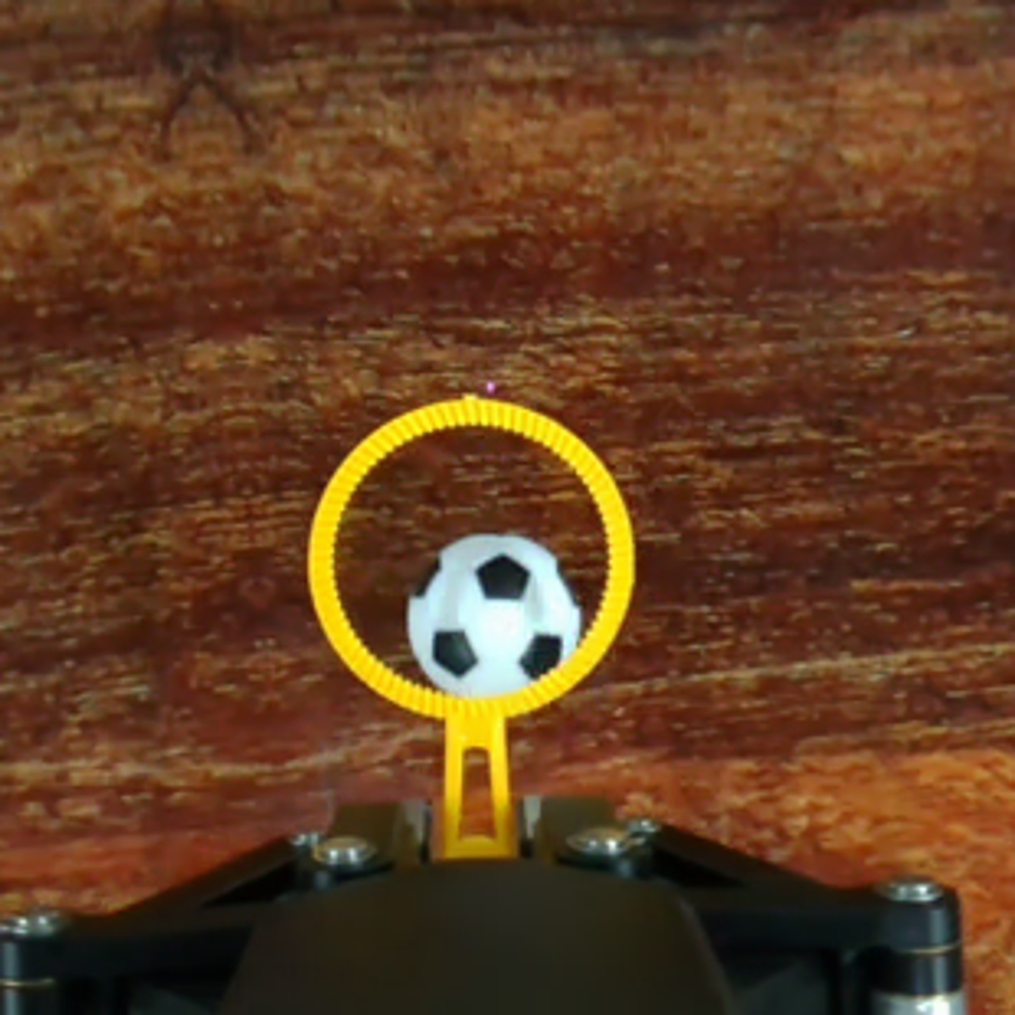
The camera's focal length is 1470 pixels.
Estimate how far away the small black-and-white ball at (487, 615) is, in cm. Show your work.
Actual size ~ 3.3 cm
Edges: (413, 652), (560, 579)
Apparent size = sqrt((560 - 413)**2 + (652 - 579)**2) = 164 px
Distance = focal length * actual size / apparent size = 1470 * 3.3 / 164 = 29.6 cm
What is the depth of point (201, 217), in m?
0.315
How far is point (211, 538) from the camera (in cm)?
31.8
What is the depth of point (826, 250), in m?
0.321
